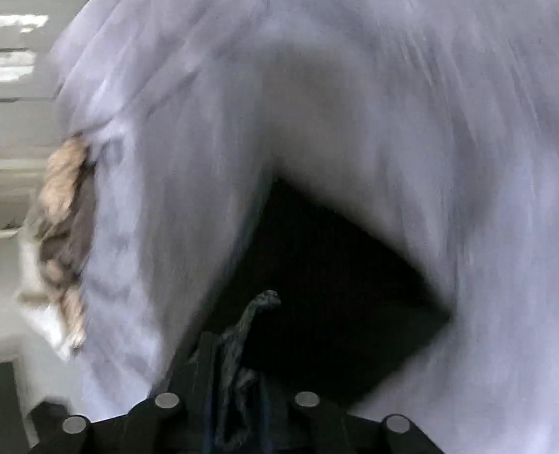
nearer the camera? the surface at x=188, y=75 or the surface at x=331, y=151 the surface at x=331, y=151
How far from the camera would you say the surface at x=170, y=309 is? 32.9 cm
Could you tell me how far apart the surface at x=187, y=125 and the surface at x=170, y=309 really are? 21.5 cm
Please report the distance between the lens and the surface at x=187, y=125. 31.0 cm
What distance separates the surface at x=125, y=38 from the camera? 36.5 cm
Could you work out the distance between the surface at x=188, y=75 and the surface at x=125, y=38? 19.0 cm
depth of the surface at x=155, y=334 35.9 cm
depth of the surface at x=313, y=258 19.0 cm
